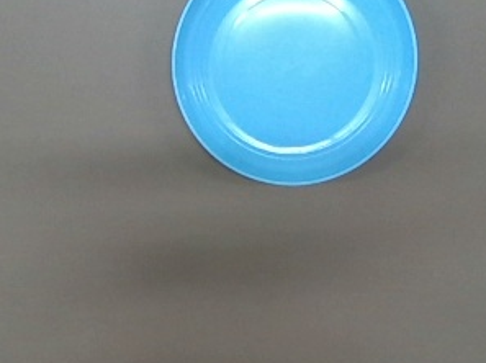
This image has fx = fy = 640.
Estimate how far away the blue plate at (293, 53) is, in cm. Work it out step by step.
True size ~ 19.6 cm
Edges: (172, 62), (416, 62)
Apparent size = 416 - 172 = 244 px
Depth = focal length * true size / apparent size = 640 * 19.6 / 244 = 51.4 cm
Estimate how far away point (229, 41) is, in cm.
52.4
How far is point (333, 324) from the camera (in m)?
0.589
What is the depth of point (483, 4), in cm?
52.1
